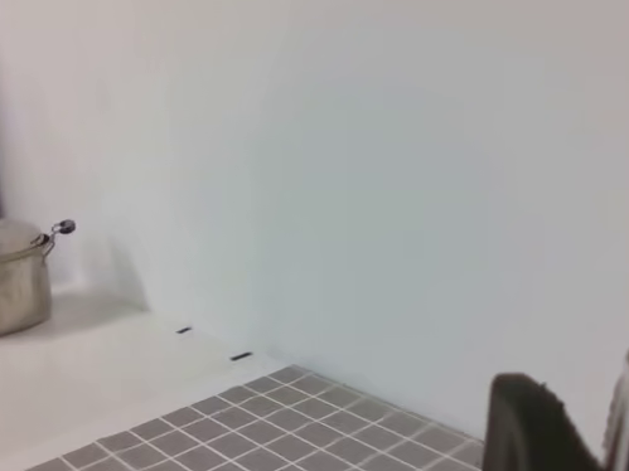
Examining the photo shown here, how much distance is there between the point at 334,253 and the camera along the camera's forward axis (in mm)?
896

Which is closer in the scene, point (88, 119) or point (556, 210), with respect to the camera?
point (556, 210)

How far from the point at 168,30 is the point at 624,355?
28.51 inches

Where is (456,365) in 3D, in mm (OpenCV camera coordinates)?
(146, 134, 788)

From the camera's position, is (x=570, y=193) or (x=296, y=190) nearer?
(x=570, y=193)

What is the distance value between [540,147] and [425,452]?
0.313 metres

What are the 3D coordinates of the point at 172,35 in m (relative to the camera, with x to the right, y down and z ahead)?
(-0.195, -0.272, 1.058)

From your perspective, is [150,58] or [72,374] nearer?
[72,374]

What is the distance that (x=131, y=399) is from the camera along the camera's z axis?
0.906 m

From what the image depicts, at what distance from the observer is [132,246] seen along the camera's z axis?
1.259 metres

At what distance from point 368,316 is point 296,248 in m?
0.134

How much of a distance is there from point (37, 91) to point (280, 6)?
2.312ft

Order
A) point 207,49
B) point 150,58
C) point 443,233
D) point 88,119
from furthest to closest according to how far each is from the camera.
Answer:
point 88,119 → point 150,58 → point 207,49 → point 443,233

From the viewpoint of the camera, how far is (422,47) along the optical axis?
749 mm

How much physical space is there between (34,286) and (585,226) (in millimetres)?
875

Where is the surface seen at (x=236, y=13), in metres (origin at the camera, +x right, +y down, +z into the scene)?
(-0.095, -0.270, 0.947)

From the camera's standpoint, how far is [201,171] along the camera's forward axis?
1070 millimetres

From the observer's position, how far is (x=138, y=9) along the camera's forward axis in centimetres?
111.0

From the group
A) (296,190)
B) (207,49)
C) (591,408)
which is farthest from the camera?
(207,49)

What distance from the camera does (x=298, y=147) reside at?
90.9cm

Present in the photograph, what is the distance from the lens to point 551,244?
68.4cm

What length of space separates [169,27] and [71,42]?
11.96 inches

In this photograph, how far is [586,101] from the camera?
638 millimetres
